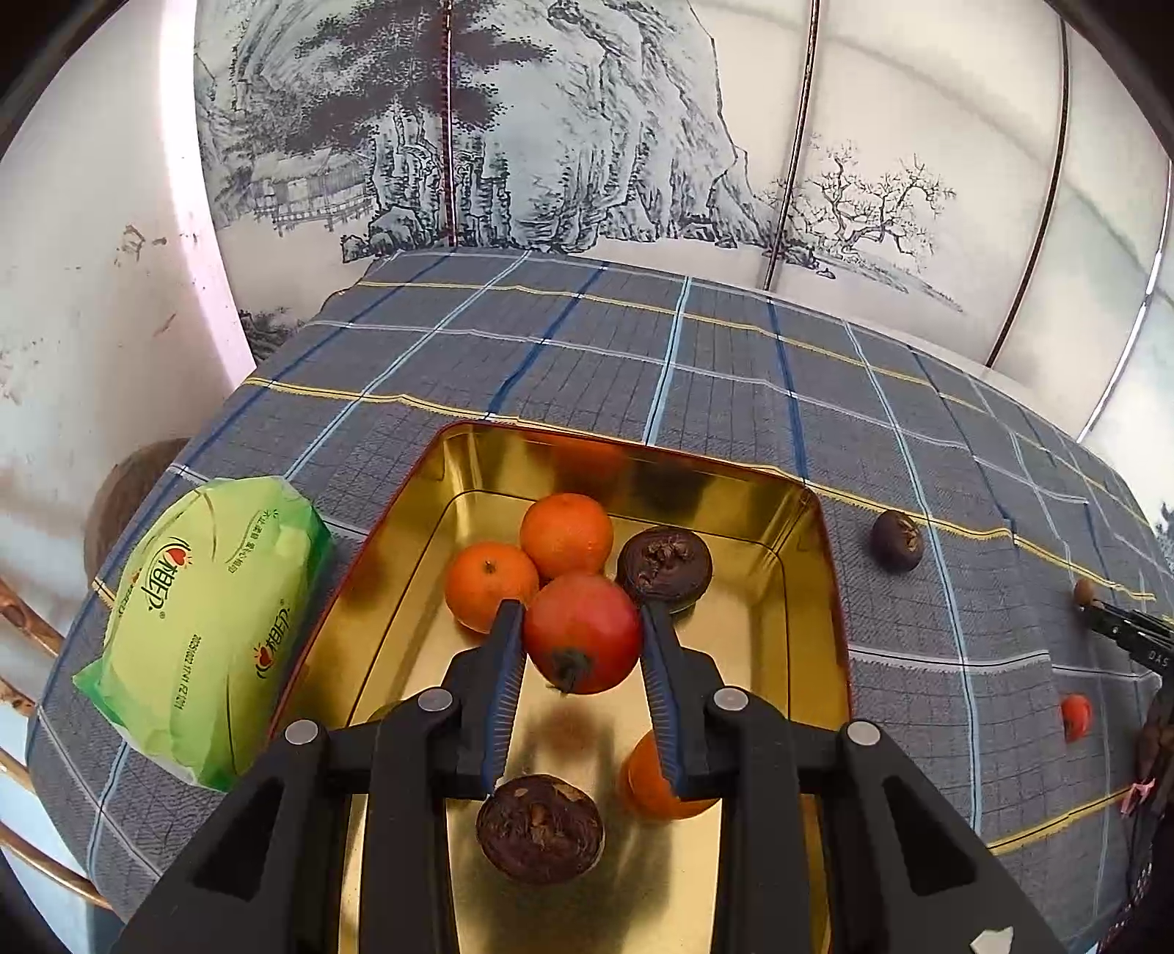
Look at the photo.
Between the dark wrinkled fruit seen at 899,544 and the red tomato seen at 580,630, which would max() with key set to pixel x return, the dark wrinkled fruit seen at 899,544 or the red tomato seen at 580,630?
Answer:
The dark wrinkled fruit.
Dragging the mouse pointer from the red tomato seen at 580,630 to the dark wrinkled fruit seen at 899,544 in this image, which way would it move, right or left?
Answer:
Right.
If I tell someone to run a cable straight from the camera to one object, which needs less cable, the dark brown fruit seen at 540,829 or the dark wrinkled fruit seen at 899,544?
Answer:
The dark brown fruit.
